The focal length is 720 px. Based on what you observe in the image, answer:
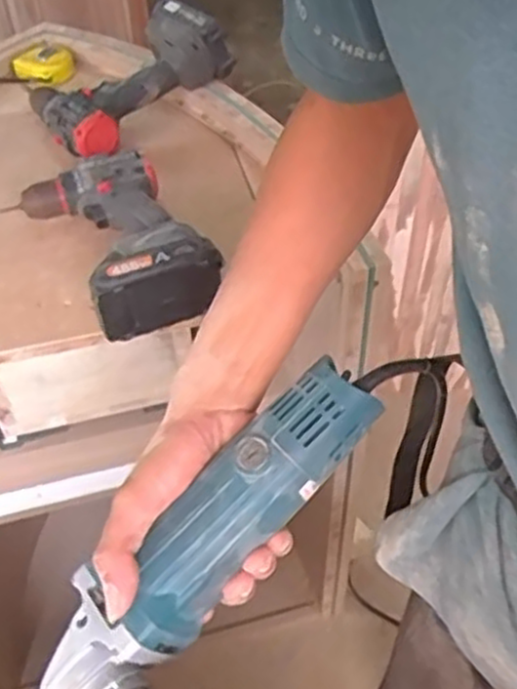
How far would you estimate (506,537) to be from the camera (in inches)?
15.57

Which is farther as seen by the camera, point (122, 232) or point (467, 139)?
point (122, 232)

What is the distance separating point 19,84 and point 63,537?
913 mm

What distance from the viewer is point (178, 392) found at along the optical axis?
1.504 ft

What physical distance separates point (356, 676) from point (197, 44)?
111.7 cm

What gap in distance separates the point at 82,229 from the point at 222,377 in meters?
0.414

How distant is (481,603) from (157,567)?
0.193 m

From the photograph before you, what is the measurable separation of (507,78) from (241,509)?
289mm

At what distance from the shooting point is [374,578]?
138.3cm

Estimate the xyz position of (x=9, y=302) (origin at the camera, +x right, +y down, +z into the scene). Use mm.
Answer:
(-246, -44, 732)

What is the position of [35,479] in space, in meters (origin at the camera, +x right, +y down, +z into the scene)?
(-0.250, 0.149, 0.849)

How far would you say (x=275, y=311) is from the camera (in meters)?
0.472

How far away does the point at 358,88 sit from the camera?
1.279 feet

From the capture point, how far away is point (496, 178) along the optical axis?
0.797 ft

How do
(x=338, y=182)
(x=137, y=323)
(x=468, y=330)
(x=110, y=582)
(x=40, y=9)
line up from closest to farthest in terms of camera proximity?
(x=468, y=330)
(x=110, y=582)
(x=338, y=182)
(x=137, y=323)
(x=40, y=9)

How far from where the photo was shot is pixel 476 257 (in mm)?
278

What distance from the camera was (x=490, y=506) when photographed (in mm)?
400

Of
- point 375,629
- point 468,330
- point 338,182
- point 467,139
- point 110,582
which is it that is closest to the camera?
point 467,139

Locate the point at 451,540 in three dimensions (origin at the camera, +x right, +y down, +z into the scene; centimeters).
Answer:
(12.1, 12.1, 45.6)

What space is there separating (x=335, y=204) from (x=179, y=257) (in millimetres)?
221

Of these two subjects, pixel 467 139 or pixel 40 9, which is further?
pixel 40 9

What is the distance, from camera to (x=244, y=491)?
1.405ft

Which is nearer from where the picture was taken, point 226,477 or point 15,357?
point 226,477
